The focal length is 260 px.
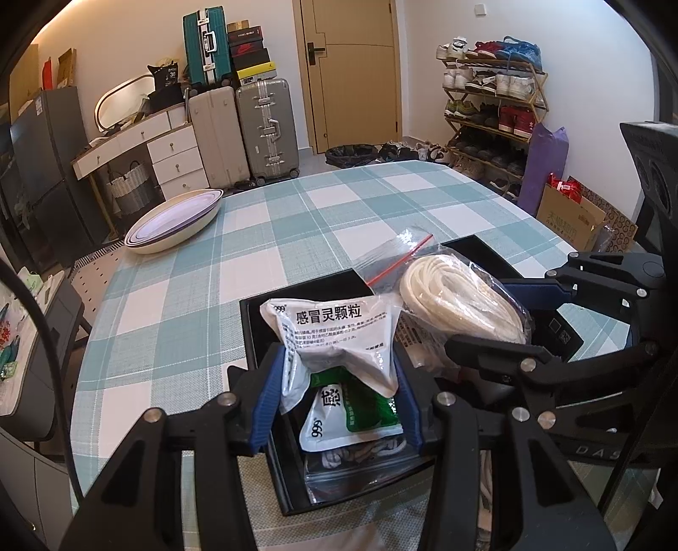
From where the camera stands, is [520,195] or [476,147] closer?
[520,195]

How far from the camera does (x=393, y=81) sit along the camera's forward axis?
1.843 meters

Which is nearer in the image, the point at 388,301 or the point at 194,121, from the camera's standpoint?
the point at 388,301

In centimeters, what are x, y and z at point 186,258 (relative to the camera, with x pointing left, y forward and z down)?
(21.0, 31.8, -3.2)

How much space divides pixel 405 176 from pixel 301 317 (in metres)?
0.433

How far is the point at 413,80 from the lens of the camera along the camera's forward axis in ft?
5.758

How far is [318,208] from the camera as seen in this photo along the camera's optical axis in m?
0.385

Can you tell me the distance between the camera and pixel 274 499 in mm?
117

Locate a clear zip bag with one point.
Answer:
[360, 466]

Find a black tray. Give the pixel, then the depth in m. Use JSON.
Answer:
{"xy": [254, 335], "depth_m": 0.136}

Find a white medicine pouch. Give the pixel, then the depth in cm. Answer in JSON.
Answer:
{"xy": [334, 335], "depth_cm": 12.3}

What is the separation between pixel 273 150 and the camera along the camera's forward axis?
1537mm

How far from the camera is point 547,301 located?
119 millimetres

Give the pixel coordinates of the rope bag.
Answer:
(462,301)

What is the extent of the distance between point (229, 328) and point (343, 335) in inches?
5.79

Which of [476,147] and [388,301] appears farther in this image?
[476,147]

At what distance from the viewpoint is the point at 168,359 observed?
19.9cm

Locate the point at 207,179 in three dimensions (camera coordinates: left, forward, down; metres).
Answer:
(0.892, 1.522, -0.695)

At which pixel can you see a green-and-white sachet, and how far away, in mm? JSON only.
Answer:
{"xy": [351, 413], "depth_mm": 113}

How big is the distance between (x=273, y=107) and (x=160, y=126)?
752 mm

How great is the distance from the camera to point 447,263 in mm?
138

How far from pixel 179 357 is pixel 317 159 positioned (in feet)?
6.947
